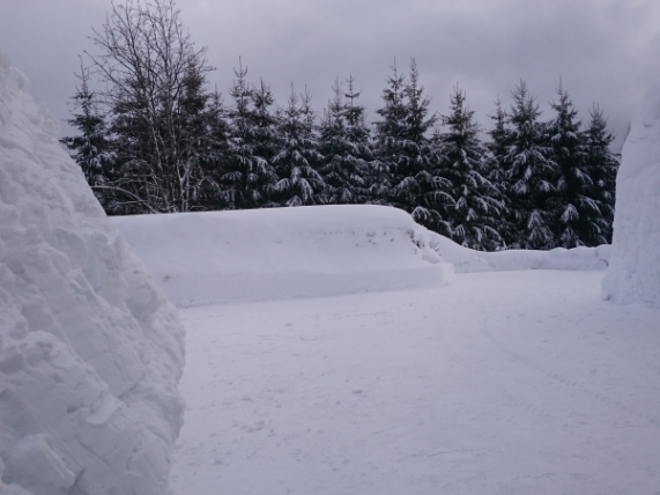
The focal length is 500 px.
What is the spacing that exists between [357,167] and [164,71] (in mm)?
9356

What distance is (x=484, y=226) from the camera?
20648 mm

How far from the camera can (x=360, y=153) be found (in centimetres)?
2150

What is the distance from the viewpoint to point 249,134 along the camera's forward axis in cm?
2014

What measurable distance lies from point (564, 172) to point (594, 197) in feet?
5.70

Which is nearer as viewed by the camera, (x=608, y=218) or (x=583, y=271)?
(x=583, y=271)

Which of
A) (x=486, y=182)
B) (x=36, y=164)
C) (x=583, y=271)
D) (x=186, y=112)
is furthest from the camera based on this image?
(x=486, y=182)

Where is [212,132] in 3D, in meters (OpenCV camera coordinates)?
(-3.88, -3.78, 16.38)

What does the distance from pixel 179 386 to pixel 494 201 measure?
18808mm

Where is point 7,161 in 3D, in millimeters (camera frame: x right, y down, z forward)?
(-1506, -402, 2328)

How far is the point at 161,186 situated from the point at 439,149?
12386 mm

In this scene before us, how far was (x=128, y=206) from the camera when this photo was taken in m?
16.9

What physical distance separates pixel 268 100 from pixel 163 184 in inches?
367

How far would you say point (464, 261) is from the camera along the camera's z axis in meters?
14.3

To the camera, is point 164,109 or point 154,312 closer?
point 154,312

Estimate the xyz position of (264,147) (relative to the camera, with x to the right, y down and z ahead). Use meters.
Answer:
(-2.68, -4.08, 20.30)

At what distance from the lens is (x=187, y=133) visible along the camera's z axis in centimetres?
1420

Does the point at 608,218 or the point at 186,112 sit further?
the point at 608,218

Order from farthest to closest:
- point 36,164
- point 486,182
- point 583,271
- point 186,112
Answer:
point 486,182
point 186,112
point 583,271
point 36,164

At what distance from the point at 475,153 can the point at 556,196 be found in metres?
3.86

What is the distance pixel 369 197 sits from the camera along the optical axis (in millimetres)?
20732

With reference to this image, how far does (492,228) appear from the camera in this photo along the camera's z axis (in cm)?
2077

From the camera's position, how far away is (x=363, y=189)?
2078 centimetres
